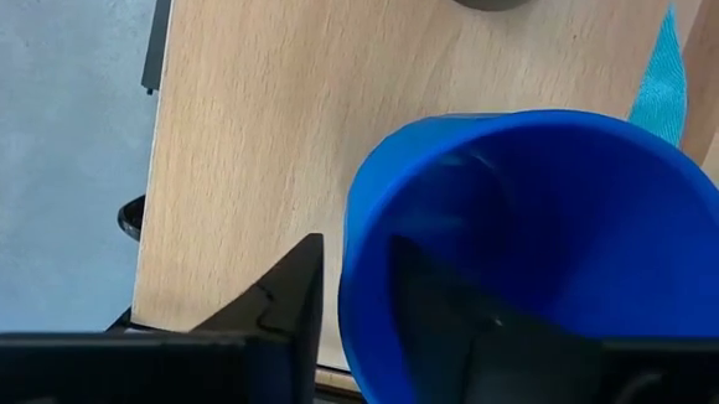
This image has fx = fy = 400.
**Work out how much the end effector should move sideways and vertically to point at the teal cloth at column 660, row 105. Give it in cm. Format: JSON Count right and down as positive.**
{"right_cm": 22.8, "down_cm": -1.1}

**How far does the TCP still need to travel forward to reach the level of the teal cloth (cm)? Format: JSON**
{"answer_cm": 19.0}

